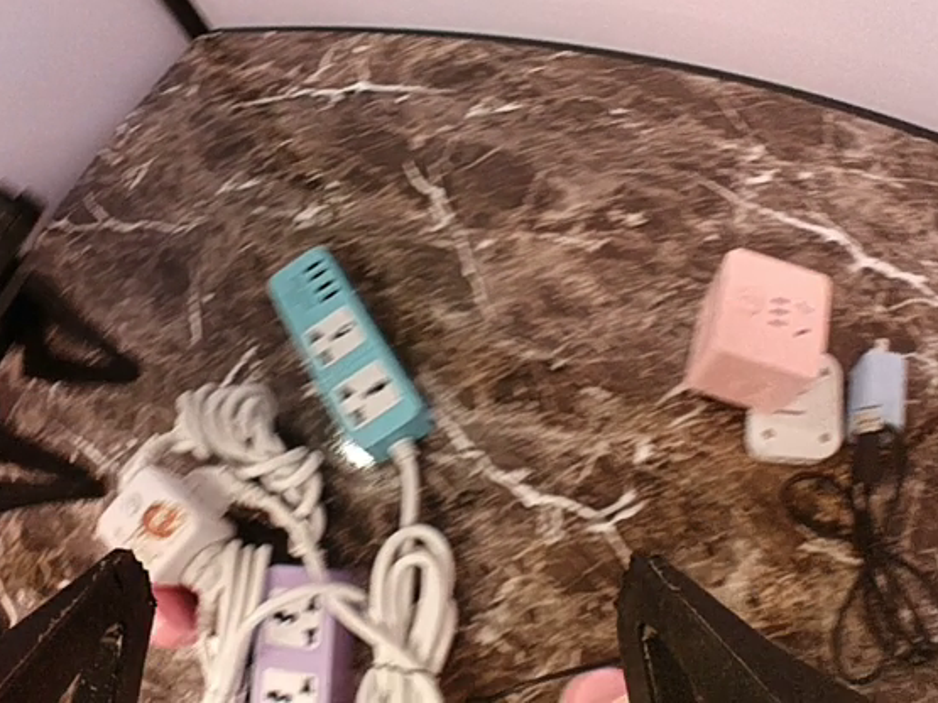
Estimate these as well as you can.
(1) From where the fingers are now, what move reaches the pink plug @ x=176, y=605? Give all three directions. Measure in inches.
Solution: left by 5.0, down by 8.2, forward by 5.0
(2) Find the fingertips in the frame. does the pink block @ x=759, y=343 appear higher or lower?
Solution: higher
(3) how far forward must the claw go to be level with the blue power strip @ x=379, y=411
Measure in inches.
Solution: 8.6
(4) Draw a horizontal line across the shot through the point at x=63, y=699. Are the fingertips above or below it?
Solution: above
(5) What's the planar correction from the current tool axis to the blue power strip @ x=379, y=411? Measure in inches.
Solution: left by 0.2, down by 4.8
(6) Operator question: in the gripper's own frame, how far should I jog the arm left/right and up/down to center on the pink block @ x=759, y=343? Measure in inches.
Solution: right by 6.9, down by 1.3
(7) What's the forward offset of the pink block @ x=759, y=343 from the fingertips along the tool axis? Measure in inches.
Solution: 5.6
